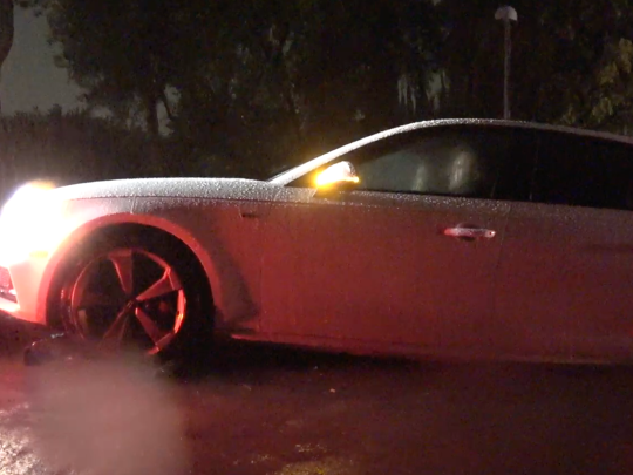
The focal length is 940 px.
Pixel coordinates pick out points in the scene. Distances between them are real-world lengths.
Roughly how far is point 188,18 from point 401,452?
58.8 feet

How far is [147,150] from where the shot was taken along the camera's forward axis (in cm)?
2542

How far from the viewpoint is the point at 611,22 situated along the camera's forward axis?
1940 cm

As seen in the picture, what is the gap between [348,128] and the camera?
23.1 metres

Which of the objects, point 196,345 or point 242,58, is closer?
point 196,345

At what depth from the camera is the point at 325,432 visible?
13.7 feet

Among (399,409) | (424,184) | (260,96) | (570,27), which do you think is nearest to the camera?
(399,409)

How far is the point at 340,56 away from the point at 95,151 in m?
6.69

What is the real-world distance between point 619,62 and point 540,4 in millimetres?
2432

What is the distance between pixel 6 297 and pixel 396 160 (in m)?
2.49

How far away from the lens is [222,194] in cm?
522

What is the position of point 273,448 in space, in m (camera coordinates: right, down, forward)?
(-0.18, 0.88, 3.95)

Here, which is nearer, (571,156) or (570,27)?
(571,156)

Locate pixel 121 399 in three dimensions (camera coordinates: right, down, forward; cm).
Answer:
(-95, 79, 465)

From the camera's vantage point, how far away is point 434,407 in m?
4.58

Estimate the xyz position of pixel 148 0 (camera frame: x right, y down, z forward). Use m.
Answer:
(-3.58, -5.05, 20.30)

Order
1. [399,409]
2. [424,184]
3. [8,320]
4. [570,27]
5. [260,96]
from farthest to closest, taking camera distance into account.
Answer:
1. [260,96]
2. [570,27]
3. [8,320]
4. [424,184]
5. [399,409]

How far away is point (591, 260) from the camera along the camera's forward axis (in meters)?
4.87

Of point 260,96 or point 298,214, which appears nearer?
point 298,214

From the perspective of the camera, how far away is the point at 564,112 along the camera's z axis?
65.4 feet

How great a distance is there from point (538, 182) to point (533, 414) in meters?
1.32

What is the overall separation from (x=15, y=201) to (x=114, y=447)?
2464 mm

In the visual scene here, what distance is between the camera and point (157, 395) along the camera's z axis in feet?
15.5
